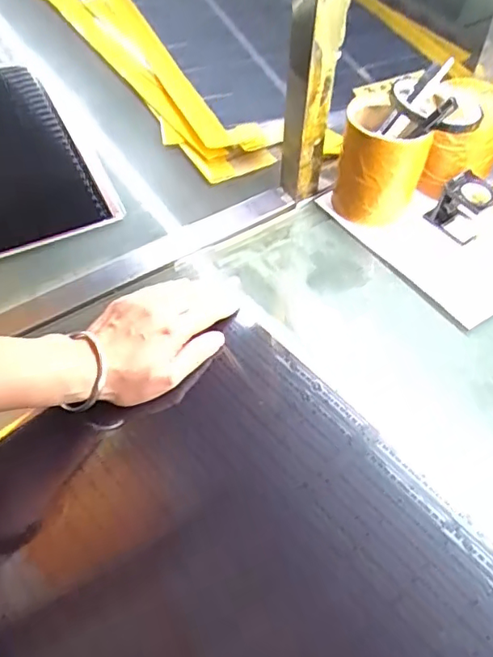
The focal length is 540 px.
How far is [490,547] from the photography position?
363 millimetres

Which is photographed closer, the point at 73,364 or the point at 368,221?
the point at 73,364

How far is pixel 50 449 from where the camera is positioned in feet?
1.402

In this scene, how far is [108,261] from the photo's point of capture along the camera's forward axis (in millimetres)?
521

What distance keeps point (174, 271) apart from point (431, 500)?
30.0 centimetres

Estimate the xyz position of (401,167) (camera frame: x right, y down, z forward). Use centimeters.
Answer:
(14.0, -14.5, 49.0)

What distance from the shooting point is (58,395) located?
387 millimetres

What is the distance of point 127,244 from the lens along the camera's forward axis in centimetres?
53.8

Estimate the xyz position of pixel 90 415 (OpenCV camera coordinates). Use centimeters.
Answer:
(-12.1, 6.8, 42.3)

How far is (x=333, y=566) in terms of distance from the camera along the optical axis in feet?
1.208

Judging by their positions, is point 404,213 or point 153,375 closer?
point 153,375

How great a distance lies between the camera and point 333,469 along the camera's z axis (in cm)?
39.5

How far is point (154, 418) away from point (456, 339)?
266 millimetres

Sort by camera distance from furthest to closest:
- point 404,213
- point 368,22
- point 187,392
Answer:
point 368,22
point 404,213
point 187,392

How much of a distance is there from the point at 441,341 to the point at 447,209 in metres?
0.151

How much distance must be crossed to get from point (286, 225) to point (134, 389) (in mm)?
245

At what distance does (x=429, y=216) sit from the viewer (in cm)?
54.9

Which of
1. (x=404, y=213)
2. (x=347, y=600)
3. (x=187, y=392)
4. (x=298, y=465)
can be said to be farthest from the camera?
(x=404, y=213)

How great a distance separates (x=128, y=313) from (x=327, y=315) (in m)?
0.183

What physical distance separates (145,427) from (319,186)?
32.1cm

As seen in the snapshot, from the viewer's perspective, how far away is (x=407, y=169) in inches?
19.63

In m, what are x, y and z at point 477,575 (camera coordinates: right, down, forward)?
(0.152, 0.163, 0.352)
